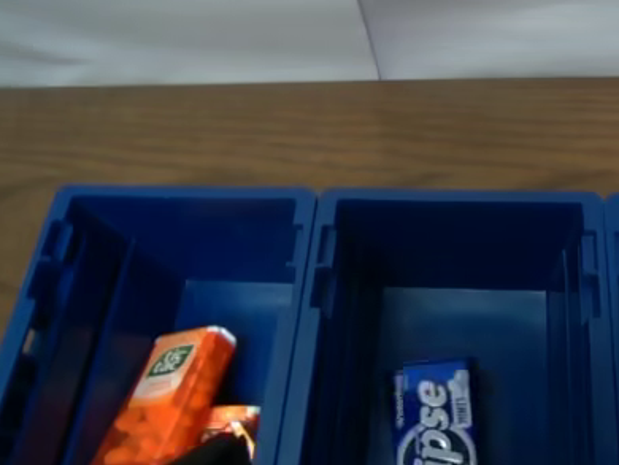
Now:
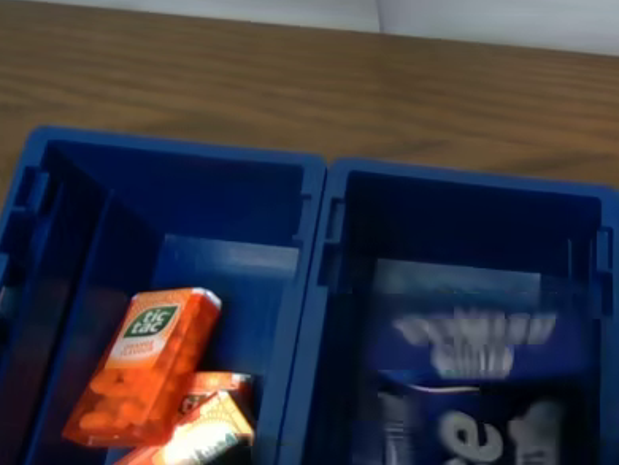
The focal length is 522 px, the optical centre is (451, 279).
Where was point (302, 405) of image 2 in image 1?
[297, 423]
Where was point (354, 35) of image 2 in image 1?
[355, 85]
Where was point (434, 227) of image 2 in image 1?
[429, 250]
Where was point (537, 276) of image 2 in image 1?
[542, 295]
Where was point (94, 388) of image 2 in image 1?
[118, 426]
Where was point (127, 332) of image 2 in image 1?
[150, 372]
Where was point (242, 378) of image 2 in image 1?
[255, 410]
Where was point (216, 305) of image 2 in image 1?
[231, 342]
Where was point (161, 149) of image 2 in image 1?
[168, 196]
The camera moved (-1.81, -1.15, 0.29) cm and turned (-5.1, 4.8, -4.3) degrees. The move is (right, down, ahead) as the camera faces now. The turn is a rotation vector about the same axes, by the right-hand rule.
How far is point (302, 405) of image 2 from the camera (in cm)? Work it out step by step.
Same point in image 1: (297, 423)
Lens distortion: small
With the camera's turn undone = (297, 423) rotated by (5.1, -4.8, 4.3) degrees = (243, 364)
Parallax in x = 243 - 302 = -59 px
Pixels from centre = 243 - 451 = -208 px
Depth = (focal length × move right - pixels from centre × move ahead) / parallax = (522 × (-1.81) - (-208) × 0.29) / (-59) = (-944.82 - (-60.32)) / (-59) = -884.5 / (-59) = 15.0 cm
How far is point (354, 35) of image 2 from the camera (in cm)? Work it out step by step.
Same point in image 1: (355, 85)
Lens distortion: small
With the camera's turn undone = (355, 85) rotated by (5.1, -4.8, 4.3) degrees = (322, 17)
Parallax in x = 322 - 354 = -32 px
Pixels from centre = 322 - 451 = -129 px
Depth = (focal length × move right - pixels from centre × move ahead) / parallax = (522 × (-1.81) - (-129) × 0.29) / (-32) = (-944.82 - (-37.41)) / (-32) = -907.41 / (-32) = 28.4 cm
